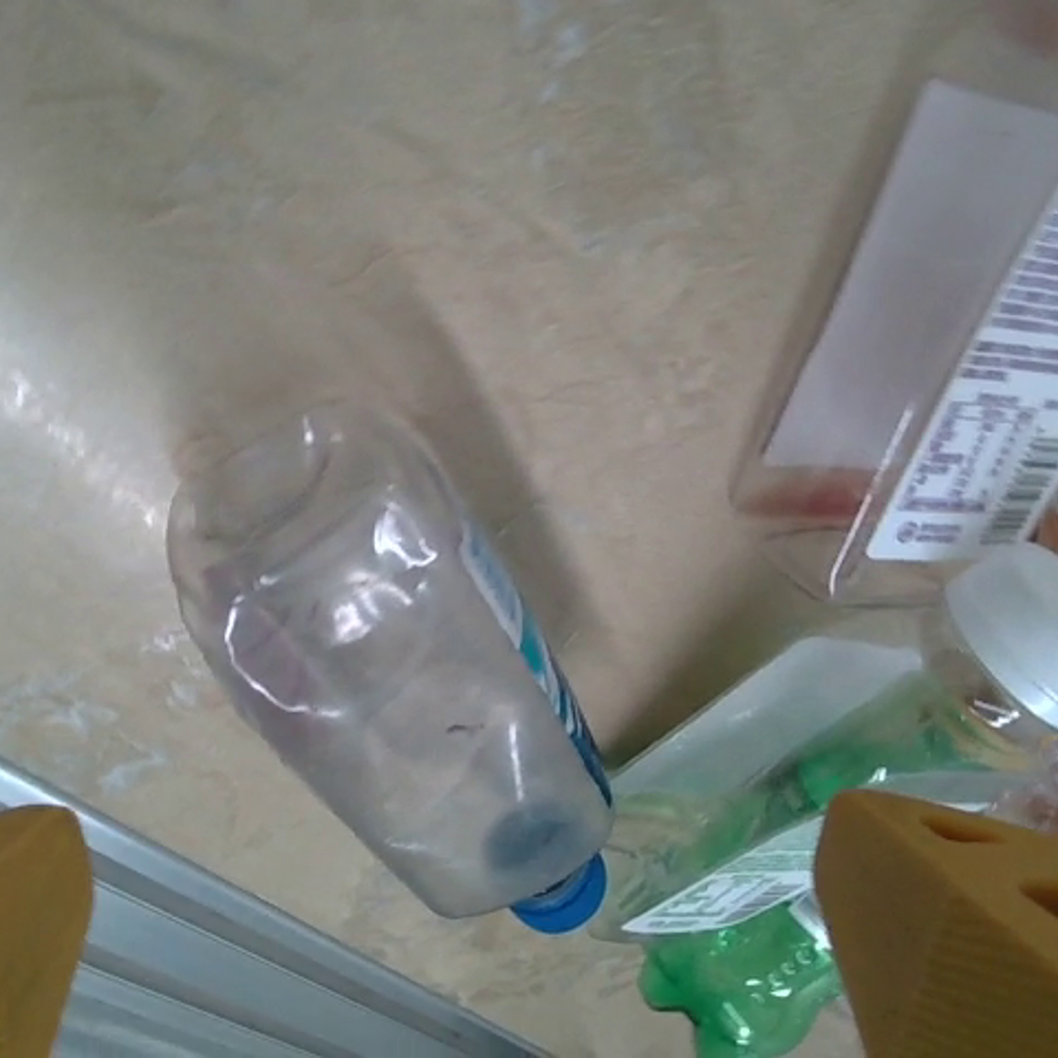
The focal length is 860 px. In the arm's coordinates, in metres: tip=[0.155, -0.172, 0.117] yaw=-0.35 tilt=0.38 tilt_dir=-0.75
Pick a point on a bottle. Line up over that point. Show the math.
Bottle: pixel (360, 618)
Spot straight below the gripper: (304, 512)
Gap right in the image ≈ 0.007 m
Gap up in the image ≈ -0.019 m
Image right, in the arm's axes = (cos(yaw), sin(yaw)) = (cos(-0.35), sin(-0.35)) = (0.939, -0.343)
Image up, in the arm's axes = (-sin(yaw), cos(yaw)) = (0.343, 0.939)
Move = gap right × image right + gap up × image up = 0.007 × (0.939, -0.343) + (-0.019) × (0.343, 0.939) = (0.000, -0.020) m
Goal = tip + move = (0.155, -0.172) + (0.000, -0.020) = (0.155, -0.192) m
Length of the move = √(0.000² + (-0.020)²) = 0.02000 m
Lined up before the move (within 0.02 m)? 0.02000 ≥ 0.02, so no
